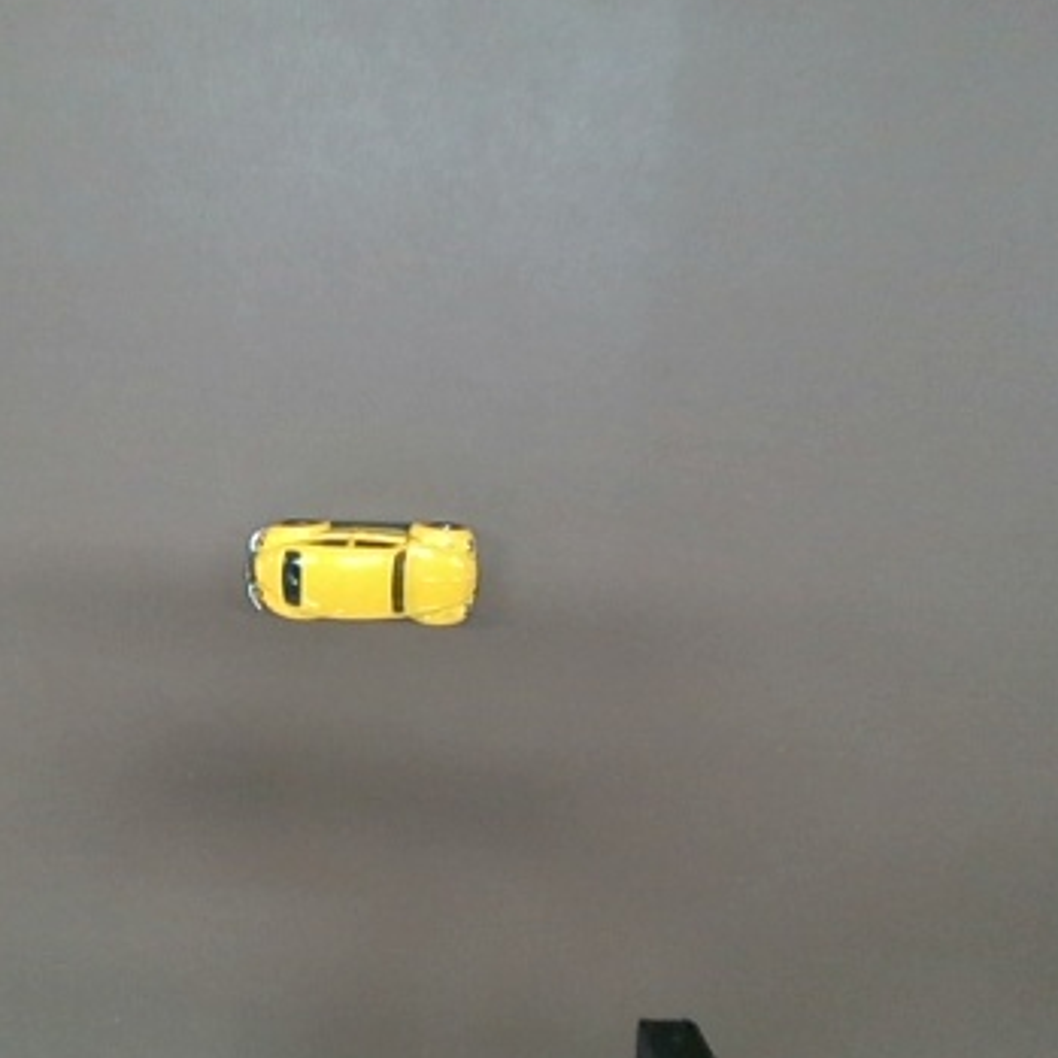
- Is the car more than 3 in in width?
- No.
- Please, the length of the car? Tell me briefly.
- Around 4.2 in long.
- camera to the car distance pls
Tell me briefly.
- Depth: 21.4 in.
